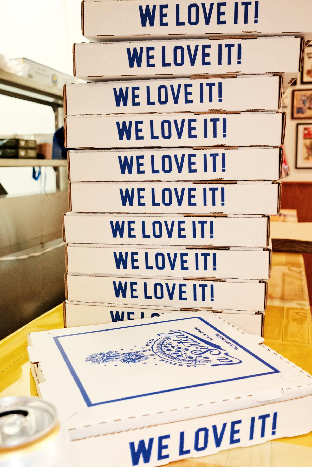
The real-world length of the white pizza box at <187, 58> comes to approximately 33.0 cm.
